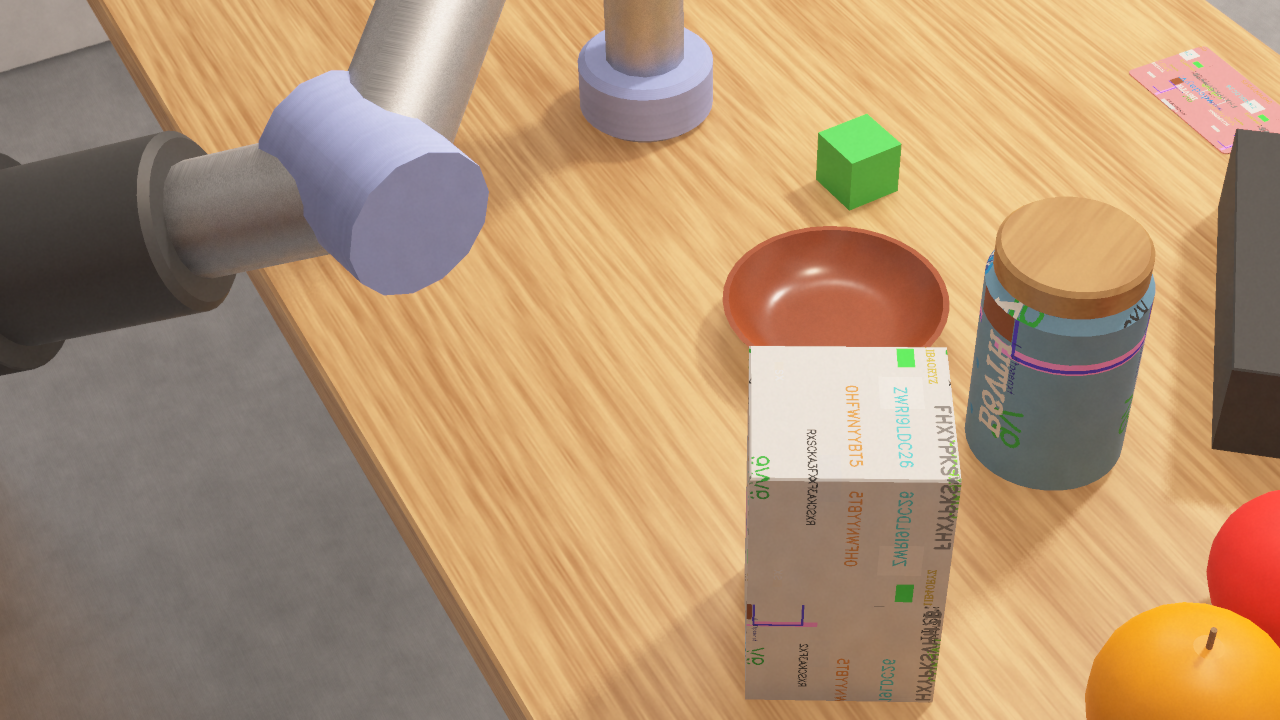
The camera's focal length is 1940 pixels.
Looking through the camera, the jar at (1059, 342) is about 0.794 m away.
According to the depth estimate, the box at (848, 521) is 0.707 m from the camera.
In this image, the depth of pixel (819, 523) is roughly 0.708 m.
